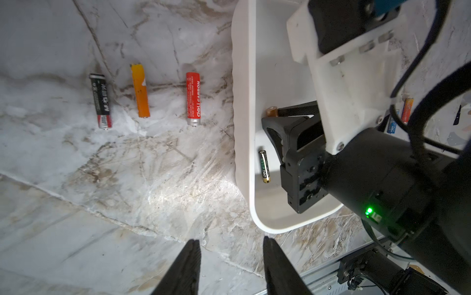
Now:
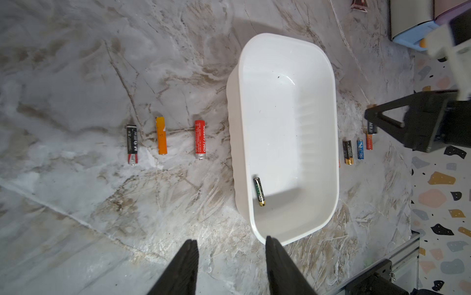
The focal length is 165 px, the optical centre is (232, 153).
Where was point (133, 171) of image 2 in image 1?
[108, 137]
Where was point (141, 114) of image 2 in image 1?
[110, 58]
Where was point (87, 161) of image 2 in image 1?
[45, 122]
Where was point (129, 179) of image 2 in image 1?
[104, 146]
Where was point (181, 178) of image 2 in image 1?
[170, 148]
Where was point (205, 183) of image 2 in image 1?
[200, 154]
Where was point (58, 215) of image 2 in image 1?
[21, 185]
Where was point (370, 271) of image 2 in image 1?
[369, 247]
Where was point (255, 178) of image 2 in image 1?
[261, 150]
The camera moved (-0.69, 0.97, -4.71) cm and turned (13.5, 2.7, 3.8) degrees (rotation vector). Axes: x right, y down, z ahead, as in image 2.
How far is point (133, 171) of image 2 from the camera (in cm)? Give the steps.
Match in image 1: (108, 137)
Lens distortion: small
Without the rotation = (108, 137) rotated by (-13.5, -2.7, -3.8) degrees = (94, 185)
Shift in x = 94 - 133 = -39 px
Pixels from centre = 94 - 232 = -138 px
Depth = (focal length * move right - pixels from centre * move ahead) / shift = (165 * (-0.69) - (-138) * (-4.71)) / (-39) = (-113.85 - 649.98) / (-39) = -763.83 / (-39) = 19.6 cm
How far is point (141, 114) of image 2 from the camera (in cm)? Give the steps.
Match in image 1: (110, 58)
Lens distortion: small, but non-square pixels can throw off triangulation
Depth by eye: about 19.9 cm
